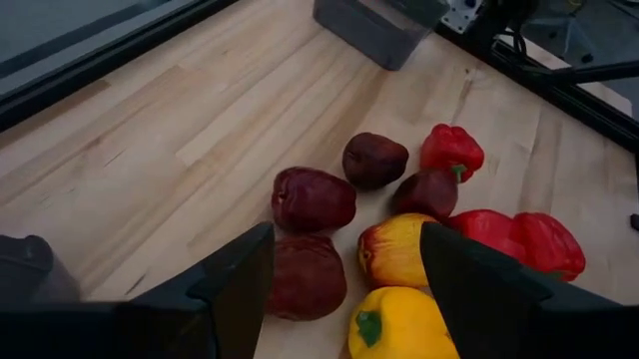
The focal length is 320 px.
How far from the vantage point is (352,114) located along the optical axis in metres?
0.449

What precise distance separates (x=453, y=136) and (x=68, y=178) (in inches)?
16.53

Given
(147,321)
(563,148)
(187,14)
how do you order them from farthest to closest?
(563,148), (187,14), (147,321)

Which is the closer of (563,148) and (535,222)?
(535,222)

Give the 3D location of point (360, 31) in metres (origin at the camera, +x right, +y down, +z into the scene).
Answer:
(0.060, -0.234, 0.497)

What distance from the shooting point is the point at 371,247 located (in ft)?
0.976

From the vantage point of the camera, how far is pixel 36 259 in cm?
21.2

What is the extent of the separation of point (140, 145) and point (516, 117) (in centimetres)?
57.6

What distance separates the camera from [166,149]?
348mm

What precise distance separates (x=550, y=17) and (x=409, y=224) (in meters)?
3.181

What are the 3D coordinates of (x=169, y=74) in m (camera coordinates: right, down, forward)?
(-0.189, -0.135, 0.398)

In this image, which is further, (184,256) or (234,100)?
(234,100)

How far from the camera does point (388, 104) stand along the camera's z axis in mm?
480

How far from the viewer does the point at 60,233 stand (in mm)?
281

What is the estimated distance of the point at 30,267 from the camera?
0.687 ft

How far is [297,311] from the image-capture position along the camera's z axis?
0.822 ft
